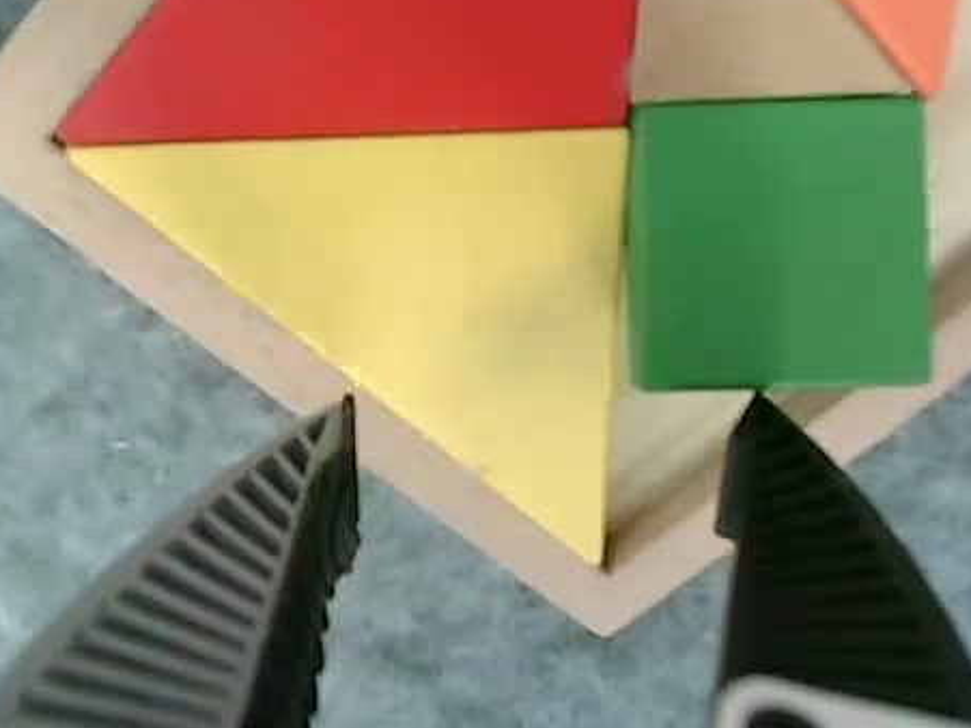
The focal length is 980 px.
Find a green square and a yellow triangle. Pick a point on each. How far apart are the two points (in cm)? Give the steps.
Green square: at (776, 216), depth ~ 10.9 cm
Yellow triangle: at (446, 266), depth ~ 12.2 cm
Offset across the image ~ 3.7 cm
Depth offset = 12.2 - 10.9 = 1.3 cm
Distance = sqrt(offset across the image**2 + depth offset**2) = sqrt(3.7**2 + 1.3**2) = 3.9 cm
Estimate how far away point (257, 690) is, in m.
0.084
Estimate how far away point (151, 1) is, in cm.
11.0
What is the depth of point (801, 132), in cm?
10.7
